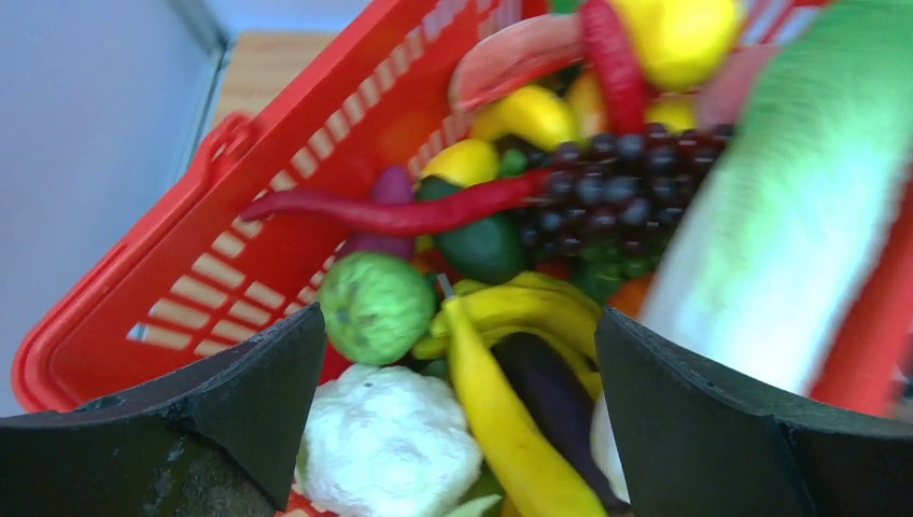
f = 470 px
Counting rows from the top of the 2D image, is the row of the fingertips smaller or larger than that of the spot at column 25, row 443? Smaller.
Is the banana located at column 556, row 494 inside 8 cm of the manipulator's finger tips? No.
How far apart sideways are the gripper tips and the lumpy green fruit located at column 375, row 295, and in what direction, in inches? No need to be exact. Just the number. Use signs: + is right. -2
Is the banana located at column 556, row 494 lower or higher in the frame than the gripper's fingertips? Lower.
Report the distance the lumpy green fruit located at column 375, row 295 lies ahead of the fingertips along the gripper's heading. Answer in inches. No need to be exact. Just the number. 3
